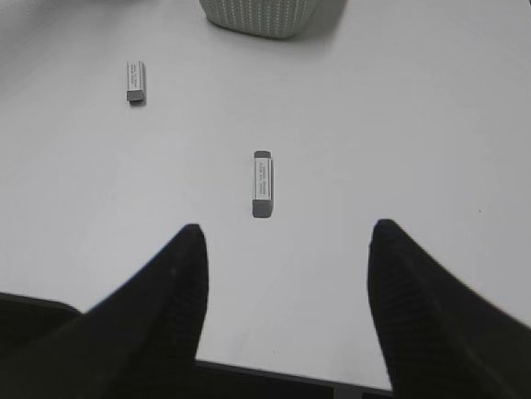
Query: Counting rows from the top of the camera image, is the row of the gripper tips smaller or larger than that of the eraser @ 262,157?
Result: Larger
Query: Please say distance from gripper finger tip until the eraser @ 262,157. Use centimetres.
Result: 29.2 centimeters
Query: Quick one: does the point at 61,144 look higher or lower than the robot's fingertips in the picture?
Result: Higher
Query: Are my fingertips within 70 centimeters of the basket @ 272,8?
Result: Yep
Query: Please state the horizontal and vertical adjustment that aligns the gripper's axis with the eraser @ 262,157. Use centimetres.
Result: Left 2.2 centimeters, down 9.3 centimeters
